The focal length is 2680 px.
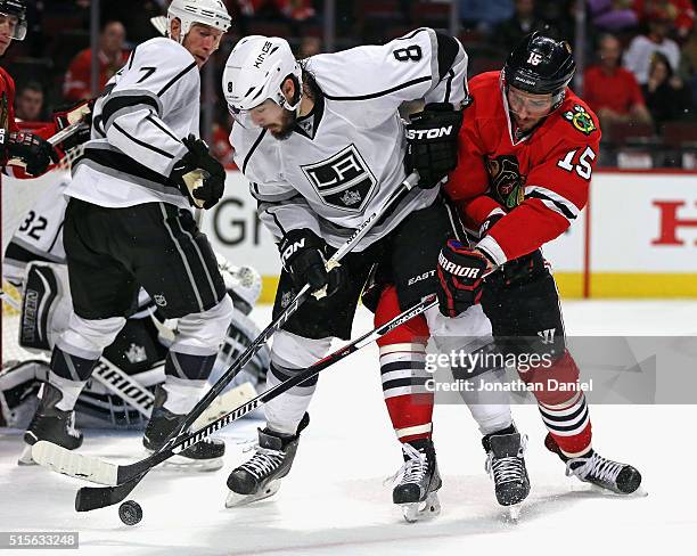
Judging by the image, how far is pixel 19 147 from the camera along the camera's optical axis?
735 cm

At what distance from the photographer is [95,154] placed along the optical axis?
23.5 ft

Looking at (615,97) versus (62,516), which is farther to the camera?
(615,97)

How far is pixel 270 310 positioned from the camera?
13109 millimetres

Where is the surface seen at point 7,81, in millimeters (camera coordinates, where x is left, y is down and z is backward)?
(990, -570, -7777)

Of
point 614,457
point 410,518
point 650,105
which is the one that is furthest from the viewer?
point 650,105

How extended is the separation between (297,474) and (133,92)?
1140 millimetres

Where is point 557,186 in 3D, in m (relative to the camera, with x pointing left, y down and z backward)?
(-0.48, -0.21, -6.15)

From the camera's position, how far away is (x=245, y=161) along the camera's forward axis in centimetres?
651

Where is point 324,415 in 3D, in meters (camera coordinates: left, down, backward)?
(0.08, 0.45, -8.73)

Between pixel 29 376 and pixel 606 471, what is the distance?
2.35 meters

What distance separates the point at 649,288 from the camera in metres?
14.5

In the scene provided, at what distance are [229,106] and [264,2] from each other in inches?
387

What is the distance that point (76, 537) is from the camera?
5891 millimetres

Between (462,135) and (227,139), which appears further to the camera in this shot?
(227,139)

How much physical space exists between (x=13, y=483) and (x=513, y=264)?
1.49 metres

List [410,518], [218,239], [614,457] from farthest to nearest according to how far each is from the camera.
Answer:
[218,239] > [614,457] > [410,518]

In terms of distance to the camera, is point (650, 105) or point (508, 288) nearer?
point (508, 288)

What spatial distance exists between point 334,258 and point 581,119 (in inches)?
26.5

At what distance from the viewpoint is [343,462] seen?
745 centimetres

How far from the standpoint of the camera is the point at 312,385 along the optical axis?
6699 millimetres

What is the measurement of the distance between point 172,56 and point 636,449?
182 cm

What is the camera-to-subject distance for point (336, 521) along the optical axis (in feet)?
20.5
